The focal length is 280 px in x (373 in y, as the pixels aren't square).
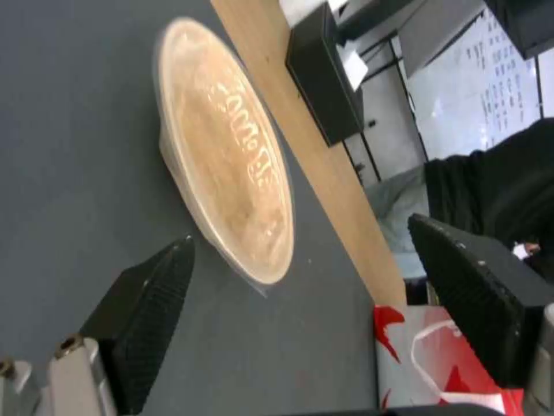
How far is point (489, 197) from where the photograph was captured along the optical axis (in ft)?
3.441

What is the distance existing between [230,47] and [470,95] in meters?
2.816

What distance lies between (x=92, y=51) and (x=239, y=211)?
17.6 centimetres

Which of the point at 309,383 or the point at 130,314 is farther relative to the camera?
the point at 309,383

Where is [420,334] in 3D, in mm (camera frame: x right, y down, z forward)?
(305, 193, 589)

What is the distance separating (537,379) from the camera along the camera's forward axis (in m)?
0.072

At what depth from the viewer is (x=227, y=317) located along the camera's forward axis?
1.010 ft

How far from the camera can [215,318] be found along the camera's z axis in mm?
293

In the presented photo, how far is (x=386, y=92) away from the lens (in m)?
2.897

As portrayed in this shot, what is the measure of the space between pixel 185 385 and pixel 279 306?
0.169 metres

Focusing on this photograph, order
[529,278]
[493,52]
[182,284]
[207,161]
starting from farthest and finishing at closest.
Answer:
[493,52]
[207,161]
[182,284]
[529,278]

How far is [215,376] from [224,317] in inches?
1.78

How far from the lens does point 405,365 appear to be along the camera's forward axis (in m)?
0.584

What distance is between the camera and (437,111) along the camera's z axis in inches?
105.22

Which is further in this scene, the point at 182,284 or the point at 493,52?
the point at 493,52

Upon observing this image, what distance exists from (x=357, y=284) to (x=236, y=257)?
0.481 meters

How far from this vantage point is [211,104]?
0.292 meters

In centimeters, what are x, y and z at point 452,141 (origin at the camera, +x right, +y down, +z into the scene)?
(172.4, -52.0, 272.5)

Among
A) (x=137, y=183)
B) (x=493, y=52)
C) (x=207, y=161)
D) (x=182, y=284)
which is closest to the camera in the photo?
(x=182, y=284)

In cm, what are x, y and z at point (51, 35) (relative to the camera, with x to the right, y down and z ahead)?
(-17.3, -10.2, 21.4)

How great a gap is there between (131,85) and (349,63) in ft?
1.570

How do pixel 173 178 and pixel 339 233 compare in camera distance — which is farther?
pixel 339 233

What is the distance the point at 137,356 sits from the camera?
8.1cm
